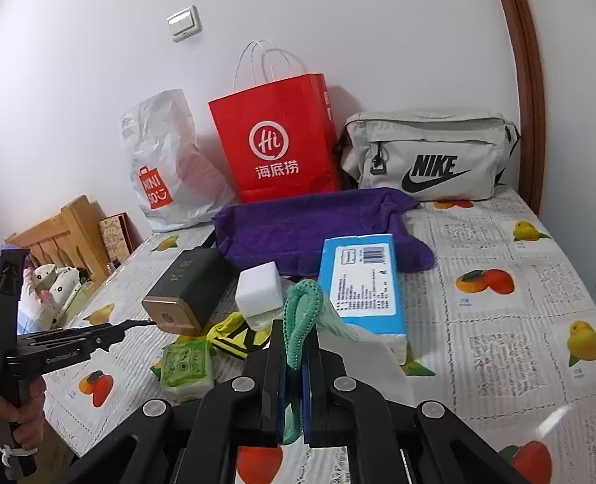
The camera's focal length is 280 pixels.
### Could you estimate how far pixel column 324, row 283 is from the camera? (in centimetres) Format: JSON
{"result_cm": 29.8}

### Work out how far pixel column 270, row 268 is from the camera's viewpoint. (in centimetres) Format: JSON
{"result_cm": 34.6}

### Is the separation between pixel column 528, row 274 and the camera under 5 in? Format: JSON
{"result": false}

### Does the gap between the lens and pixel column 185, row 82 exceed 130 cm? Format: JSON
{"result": false}

